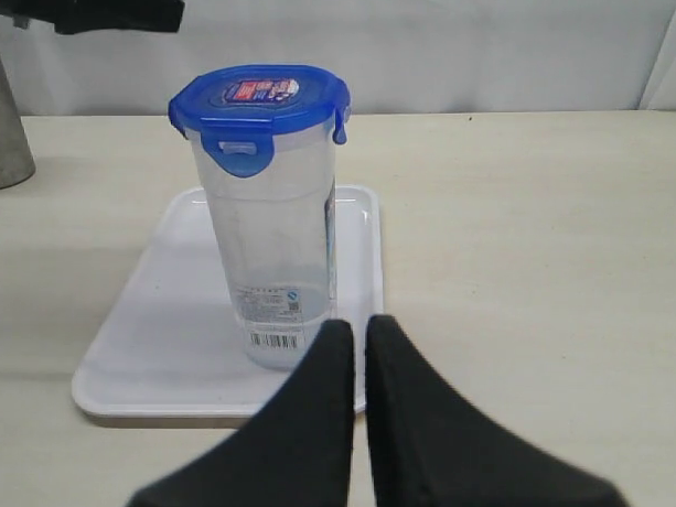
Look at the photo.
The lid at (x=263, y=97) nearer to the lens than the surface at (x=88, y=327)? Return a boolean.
true
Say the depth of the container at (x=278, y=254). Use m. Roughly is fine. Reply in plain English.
The distance from the camera to the container at (x=278, y=254) is 0.29 metres.
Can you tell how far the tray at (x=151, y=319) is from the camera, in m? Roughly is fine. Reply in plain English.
Relative to the camera, the tray at (x=151, y=319) sits at a depth of 0.40 metres.
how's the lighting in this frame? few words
bright and fairly even
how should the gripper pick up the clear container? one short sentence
Grip it gently around the body and keep it upright as you lift.
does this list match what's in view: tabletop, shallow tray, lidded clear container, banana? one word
No
